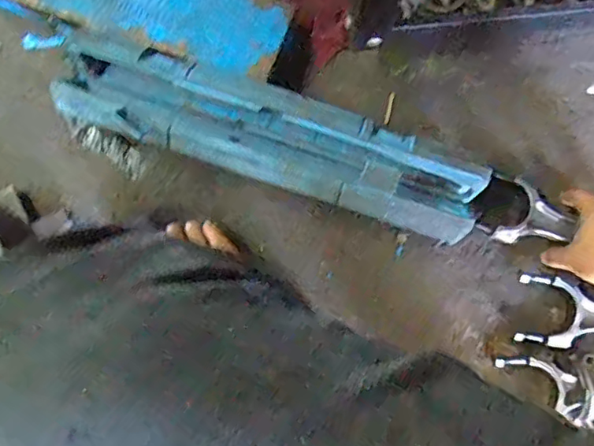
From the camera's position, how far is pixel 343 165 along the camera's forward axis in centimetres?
59.3

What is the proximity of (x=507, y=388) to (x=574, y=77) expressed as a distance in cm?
38.8

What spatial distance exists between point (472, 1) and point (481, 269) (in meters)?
0.307

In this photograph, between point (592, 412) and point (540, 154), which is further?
point (540, 154)

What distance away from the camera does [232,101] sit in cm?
59.2

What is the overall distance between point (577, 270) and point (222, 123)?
1.290ft

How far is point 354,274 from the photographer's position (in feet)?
2.108

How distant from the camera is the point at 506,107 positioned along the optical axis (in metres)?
0.662

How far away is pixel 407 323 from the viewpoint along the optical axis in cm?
63.6

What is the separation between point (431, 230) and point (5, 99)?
53.2 cm

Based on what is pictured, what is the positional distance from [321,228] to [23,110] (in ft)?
1.283

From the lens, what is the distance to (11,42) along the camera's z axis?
0.677 meters

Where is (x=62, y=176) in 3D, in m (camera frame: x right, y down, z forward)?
(-0.284, -0.056, 0.670)

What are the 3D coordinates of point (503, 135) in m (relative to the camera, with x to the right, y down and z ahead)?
(0.251, -0.106, 0.671)

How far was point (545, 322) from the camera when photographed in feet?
2.041

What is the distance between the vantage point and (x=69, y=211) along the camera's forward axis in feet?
2.105

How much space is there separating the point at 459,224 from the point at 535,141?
175mm

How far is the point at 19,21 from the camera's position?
2.213 ft

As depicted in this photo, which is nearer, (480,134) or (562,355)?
(562,355)

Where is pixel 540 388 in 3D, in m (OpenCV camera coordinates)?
(0.268, 0.183, 0.608)
